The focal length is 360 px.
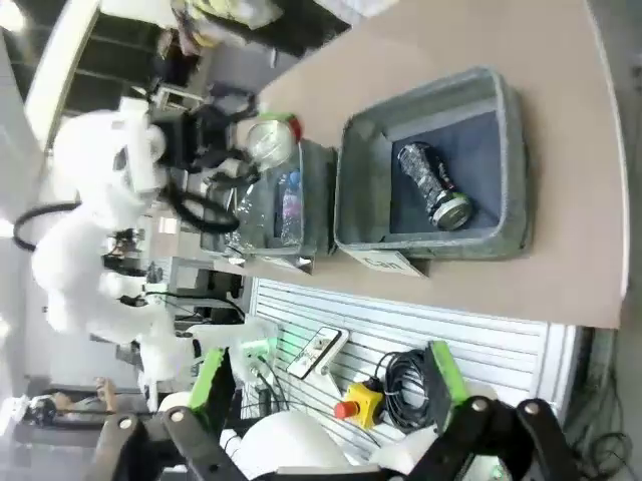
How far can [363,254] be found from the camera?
20.92 inches

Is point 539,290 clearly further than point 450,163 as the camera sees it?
No

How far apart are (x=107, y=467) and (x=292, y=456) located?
31.4cm

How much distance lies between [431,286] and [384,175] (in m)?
0.205

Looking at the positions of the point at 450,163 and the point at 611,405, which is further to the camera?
the point at 611,405

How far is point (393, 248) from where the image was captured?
1.538 ft

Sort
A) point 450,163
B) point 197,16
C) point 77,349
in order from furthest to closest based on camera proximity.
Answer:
point 77,349, point 197,16, point 450,163

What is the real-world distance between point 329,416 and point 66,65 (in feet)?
19.533

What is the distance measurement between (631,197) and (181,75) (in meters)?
5.703

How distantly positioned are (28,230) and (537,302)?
5957mm

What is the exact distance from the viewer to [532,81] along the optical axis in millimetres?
390

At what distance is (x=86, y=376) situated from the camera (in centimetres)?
477.0

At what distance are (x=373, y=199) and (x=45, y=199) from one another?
18.649 ft

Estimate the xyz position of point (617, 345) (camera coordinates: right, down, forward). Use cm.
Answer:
(92.9, 30.7, 83.2)

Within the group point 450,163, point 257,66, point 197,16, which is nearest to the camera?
point 450,163

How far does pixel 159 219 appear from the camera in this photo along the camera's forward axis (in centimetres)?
245.4

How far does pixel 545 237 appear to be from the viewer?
0.370m

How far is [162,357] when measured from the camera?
91.5 cm

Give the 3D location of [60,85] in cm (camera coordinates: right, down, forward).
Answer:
(-391.1, -243.1, 404.5)

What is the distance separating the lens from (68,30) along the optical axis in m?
3.895

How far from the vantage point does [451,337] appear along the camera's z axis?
603mm

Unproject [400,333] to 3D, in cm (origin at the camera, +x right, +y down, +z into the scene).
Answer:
(16.1, 17.3, 70.5)

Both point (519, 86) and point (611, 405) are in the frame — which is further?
point (611, 405)
